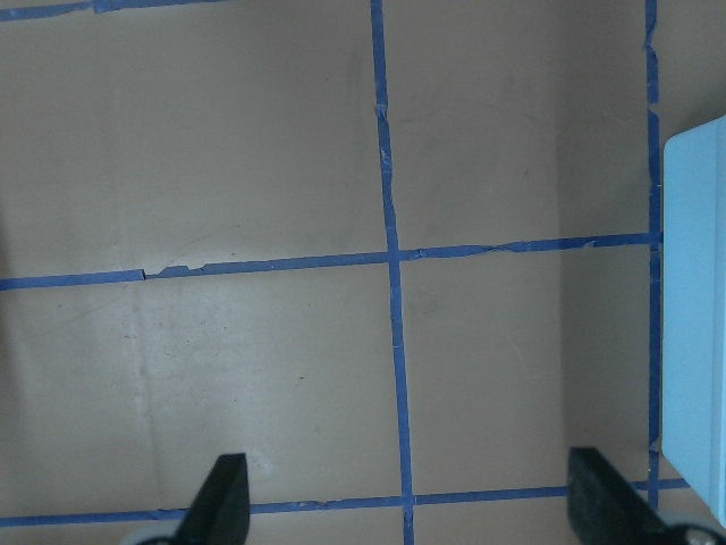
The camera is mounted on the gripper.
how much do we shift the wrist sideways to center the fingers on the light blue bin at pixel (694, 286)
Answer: 10.2 in right or so.
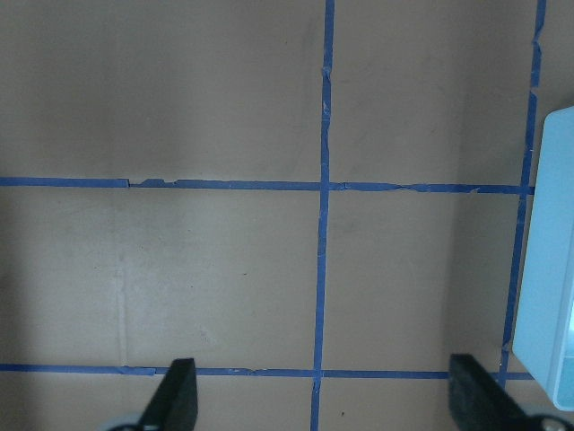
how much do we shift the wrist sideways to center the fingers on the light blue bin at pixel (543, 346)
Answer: 10.4 in right or so.
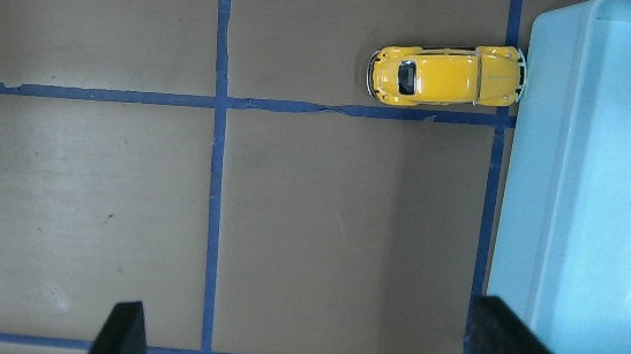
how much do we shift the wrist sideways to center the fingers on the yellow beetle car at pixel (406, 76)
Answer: 3.9 in right or so.
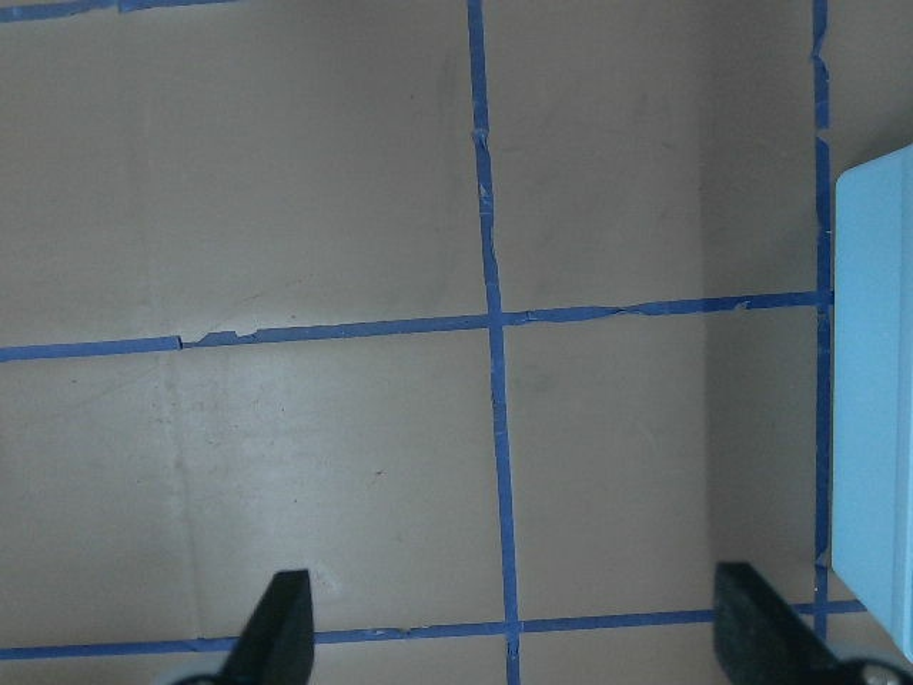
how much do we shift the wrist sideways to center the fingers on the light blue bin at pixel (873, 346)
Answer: 10.2 in right or so.
